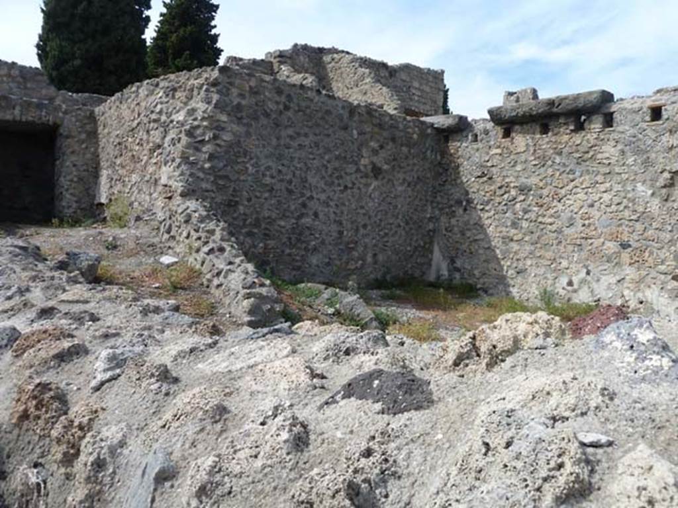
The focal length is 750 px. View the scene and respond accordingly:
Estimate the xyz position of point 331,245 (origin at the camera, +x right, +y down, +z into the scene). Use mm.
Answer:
(-98, -107, 9680)

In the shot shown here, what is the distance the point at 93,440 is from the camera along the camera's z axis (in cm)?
246

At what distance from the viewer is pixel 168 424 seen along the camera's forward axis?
7.78 feet

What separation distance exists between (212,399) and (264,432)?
33cm

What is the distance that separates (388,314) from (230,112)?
2.90m

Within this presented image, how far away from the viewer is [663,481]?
1.44 metres

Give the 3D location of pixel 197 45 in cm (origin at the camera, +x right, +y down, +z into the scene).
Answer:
(-391, -576, 2075)

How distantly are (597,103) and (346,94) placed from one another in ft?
15.6

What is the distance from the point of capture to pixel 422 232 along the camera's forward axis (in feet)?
36.6

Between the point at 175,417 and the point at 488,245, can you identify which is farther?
the point at 488,245

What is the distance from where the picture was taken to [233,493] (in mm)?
1972

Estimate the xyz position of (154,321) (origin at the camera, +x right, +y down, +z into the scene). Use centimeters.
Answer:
(-94, 34, 382)

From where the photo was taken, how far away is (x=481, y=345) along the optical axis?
93.0 inches

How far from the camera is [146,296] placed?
630 centimetres

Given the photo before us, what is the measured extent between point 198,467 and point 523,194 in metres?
8.81

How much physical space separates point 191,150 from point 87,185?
3500mm

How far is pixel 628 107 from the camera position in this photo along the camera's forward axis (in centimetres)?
920

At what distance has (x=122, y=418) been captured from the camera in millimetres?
2531

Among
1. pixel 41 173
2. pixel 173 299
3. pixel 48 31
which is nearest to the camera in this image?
pixel 173 299

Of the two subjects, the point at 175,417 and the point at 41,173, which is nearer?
the point at 175,417

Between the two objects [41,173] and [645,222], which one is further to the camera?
[41,173]

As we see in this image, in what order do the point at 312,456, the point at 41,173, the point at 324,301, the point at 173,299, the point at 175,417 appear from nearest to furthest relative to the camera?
1. the point at 312,456
2. the point at 175,417
3. the point at 173,299
4. the point at 324,301
5. the point at 41,173

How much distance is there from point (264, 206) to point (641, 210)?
15.0 ft
